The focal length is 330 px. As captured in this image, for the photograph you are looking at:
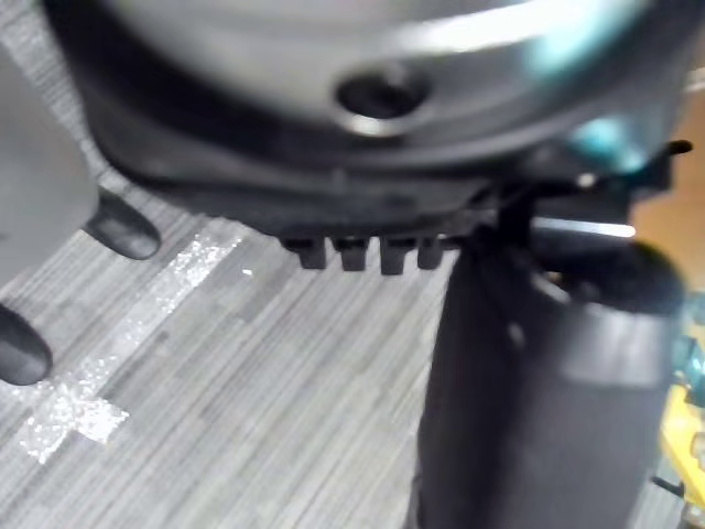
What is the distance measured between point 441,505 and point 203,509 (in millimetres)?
783

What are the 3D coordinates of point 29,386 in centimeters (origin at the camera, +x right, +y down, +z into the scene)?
(-52.7, 15.9, 51.0)

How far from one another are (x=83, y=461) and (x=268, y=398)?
1.011ft

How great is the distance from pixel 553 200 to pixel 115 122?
0.064 meters

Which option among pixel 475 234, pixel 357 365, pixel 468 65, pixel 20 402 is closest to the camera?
pixel 468 65

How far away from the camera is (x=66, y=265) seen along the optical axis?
51.4cm

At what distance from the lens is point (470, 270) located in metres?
0.061

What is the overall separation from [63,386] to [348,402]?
0.520 metres

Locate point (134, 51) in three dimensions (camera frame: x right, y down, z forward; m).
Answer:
(-0.028, -0.028, 0.040)

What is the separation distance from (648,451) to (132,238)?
662mm

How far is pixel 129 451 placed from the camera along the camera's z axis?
0.582 meters

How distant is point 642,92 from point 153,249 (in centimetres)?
65.5

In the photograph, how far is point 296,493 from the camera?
74.8 centimetres

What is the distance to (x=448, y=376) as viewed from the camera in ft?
0.212

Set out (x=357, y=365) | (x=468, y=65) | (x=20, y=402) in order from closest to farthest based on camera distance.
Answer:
(x=468, y=65) → (x=20, y=402) → (x=357, y=365)

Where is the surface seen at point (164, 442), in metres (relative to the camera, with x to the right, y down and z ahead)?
(-0.369, 0.288, 0.605)

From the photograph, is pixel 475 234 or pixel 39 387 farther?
pixel 39 387

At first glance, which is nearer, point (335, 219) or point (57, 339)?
point (335, 219)

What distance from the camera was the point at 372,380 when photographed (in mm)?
801

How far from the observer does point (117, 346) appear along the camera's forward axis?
557mm

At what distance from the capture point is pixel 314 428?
74.4 centimetres

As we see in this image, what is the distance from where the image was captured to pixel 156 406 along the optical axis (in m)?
0.593
